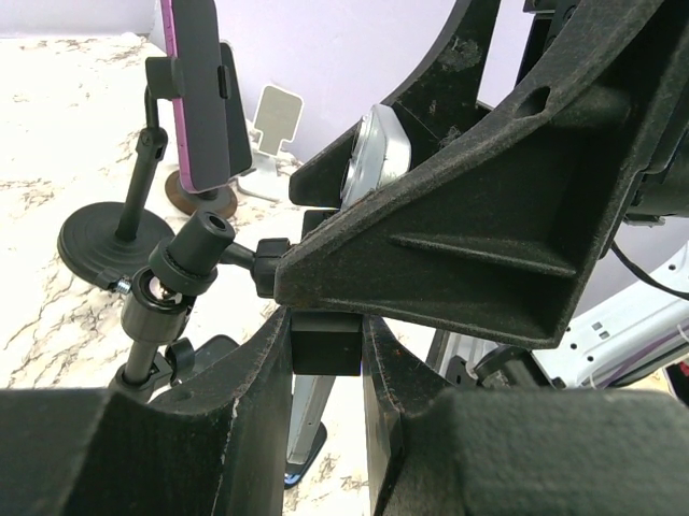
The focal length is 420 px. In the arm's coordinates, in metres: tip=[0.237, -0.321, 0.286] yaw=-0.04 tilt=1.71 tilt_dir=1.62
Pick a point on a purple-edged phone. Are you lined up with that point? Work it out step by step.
Purple-edged phone: pixel (190, 20)
Spot straight below the gripper: (328, 316)
Gap right in the image ≈ -0.115 m
Gap up in the image ≈ 0.229 m
Image right, in the arm's axes = (cos(yaw), sin(yaw)) = (cos(-0.04), sin(-0.04)) = (0.999, -0.040)
Image up, in the arm's axes = (-sin(yaw), cos(yaw)) = (0.040, 0.999)
Move = gap right * image right + gap up * image up = -0.115 * (0.999, -0.040) + 0.229 * (0.040, 0.999) = (-0.106, 0.233) m
Goal = tip + move = (0.237, -0.321) + (-0.106, 0.233) = (0.131, -0.088) m
Length of the move = sqrt((-0.106)^2 + 0.233^2) = 0.256 m
Lined up (within 0.02 m)? 0.256 >= 0.02, so no
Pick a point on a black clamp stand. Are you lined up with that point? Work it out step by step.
Black clamp stand: pixel (106, 241)
Spot straight below the gripper: (328, 316)
Gap right in the image ≈ -0.130 m
Gap up in the image ≈ 0.228 m
Image right, in the arm's axes = (cos(yaw), sin(yaw)) = (cos(-0.04), sin(-0.04)) = (0.999, -0.040)
Image up, in the arm's axes = (-sin(yaw), cos(yaw)) = (0.040, 0.999)
Move = gap right * image right + gap up * image up = -0.130 * (0.999, -0.040) + 0.228 * (0.040, 0.999) = (-0.121, 0.233) m
Goal = tip + move = (0.237, -0.321) + (-0.121, 0.233) = (0.116, -0.088) m
Length of the move = sqrt((-0.121)^2 + 0.233^2) = 0.263 m
Lined up (within 0.02 m)? 0.263 >= 0.02, so no
